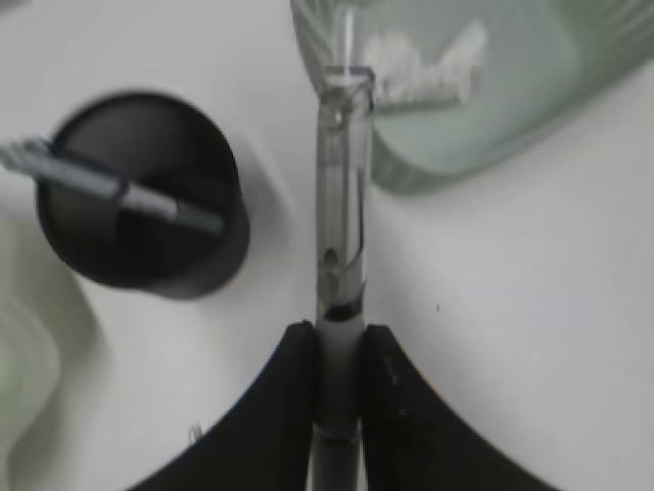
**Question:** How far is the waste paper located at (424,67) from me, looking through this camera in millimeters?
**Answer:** Approx. 346 mm

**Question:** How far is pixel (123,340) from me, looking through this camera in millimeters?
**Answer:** Approx. 297 mm

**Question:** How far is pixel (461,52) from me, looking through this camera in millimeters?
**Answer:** Approx. 348 mm

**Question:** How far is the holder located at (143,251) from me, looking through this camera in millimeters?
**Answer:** Approx. 287 mm

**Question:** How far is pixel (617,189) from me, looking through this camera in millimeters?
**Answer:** Approx. 343 mm

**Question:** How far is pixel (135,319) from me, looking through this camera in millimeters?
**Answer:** Approx. 300 mm

